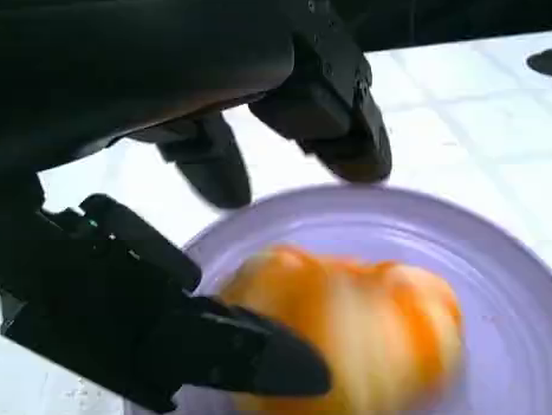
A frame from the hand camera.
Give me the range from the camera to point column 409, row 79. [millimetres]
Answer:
Maybe 442 millimetres.
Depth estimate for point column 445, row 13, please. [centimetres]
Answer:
Approximately 69.2 centimetres.
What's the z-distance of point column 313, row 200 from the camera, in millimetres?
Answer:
Roughly 281 millimetres from the viewpoint.
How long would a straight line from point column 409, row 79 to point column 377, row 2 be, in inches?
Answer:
They're about 11.6 inches apart.
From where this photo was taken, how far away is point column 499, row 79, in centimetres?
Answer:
Around 43.2 centimetres.
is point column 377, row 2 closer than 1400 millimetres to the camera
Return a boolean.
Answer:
True
